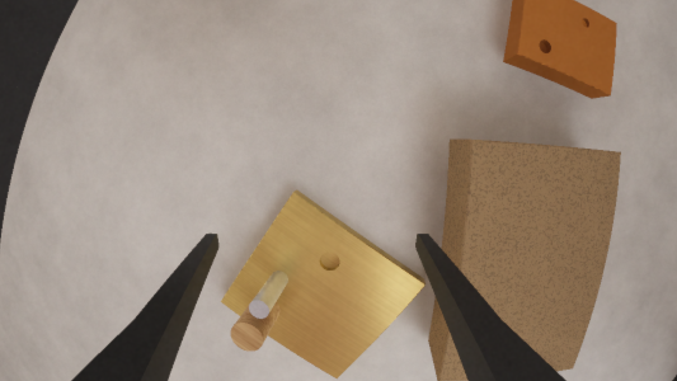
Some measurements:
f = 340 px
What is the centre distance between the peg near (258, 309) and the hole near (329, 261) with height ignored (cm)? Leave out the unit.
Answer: 3
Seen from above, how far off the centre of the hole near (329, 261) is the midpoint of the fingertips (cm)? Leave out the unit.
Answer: 4
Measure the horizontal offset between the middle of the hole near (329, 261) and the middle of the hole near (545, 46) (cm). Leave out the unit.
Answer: 18
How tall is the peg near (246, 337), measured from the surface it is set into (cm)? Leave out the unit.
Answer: 4
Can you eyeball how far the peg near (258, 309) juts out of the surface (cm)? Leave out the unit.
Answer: 4
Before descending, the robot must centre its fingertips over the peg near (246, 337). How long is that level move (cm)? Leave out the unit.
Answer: 9
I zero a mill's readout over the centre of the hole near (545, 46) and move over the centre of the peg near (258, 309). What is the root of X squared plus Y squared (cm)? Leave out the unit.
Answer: 21
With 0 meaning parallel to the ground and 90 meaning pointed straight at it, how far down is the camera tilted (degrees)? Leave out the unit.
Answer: 80
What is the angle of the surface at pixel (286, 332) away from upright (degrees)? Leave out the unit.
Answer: 90
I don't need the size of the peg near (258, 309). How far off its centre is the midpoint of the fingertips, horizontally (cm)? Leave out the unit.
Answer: 6
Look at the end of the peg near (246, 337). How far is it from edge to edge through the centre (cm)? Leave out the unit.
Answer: 2
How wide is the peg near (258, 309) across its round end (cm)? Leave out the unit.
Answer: 1
